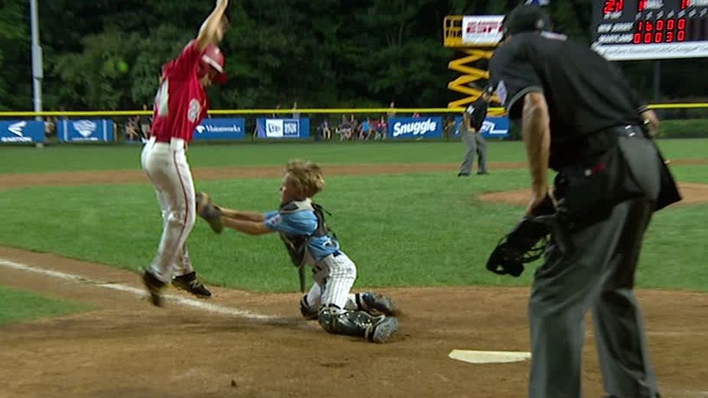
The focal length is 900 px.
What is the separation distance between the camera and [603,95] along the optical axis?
156 inches

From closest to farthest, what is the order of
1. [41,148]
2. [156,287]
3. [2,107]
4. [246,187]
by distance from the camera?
1. [156,287]
2. [246,187]
3. [41,148]
4. [2,107]

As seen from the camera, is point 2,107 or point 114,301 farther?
point 2,107

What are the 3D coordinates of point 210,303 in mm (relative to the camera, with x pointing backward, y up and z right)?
(-7352, -850, -1164)

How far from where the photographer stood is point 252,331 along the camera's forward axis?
6.16 m

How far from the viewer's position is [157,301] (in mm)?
6418

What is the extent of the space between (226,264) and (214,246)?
3.60ft

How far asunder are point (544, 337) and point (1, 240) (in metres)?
8.42

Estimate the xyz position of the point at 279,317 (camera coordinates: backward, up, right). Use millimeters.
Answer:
(-6734, -881, -553)

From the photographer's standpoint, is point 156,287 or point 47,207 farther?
point 47,207

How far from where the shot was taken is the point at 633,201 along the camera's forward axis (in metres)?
3.96

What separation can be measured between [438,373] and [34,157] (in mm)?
25308

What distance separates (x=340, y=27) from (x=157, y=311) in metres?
46.9

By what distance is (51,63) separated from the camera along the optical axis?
49.5m

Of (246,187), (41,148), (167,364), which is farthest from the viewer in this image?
(41,148)

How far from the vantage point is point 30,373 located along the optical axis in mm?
4996

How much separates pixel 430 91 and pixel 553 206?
46679 mm

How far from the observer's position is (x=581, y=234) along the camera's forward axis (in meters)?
3.95

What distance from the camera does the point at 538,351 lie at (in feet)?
13.0

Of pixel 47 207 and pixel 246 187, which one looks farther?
pixel 246 187

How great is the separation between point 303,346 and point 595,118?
2557mm

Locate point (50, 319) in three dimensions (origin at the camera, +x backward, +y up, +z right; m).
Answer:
(-6.65, -0.89, -2.24)

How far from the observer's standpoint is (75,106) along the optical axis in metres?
48.5
